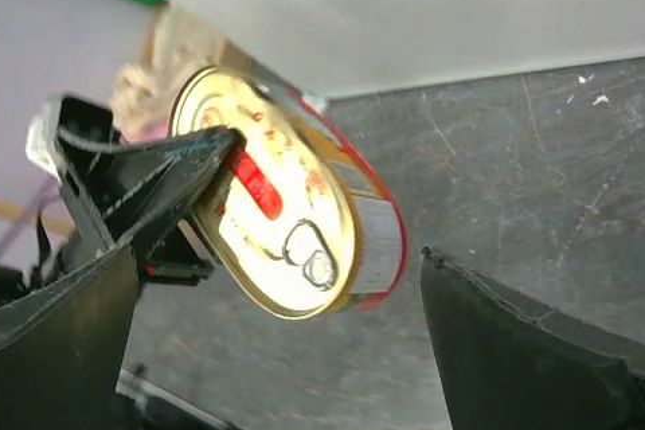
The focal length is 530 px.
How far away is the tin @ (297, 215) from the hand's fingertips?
7.3 cm.
